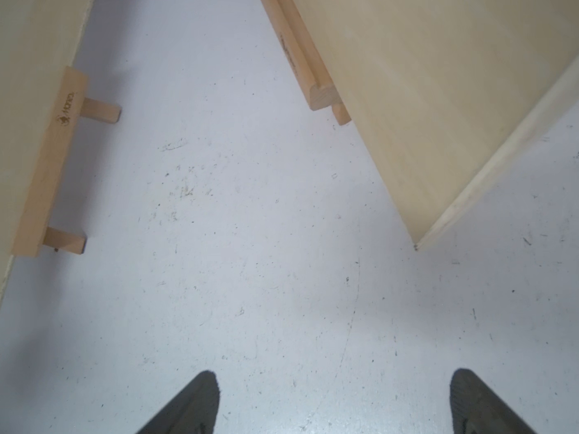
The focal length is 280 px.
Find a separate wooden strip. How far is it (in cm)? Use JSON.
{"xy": [65, 114], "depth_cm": 30.4}
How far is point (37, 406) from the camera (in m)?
0.294
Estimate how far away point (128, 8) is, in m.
0.399
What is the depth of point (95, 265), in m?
0.306
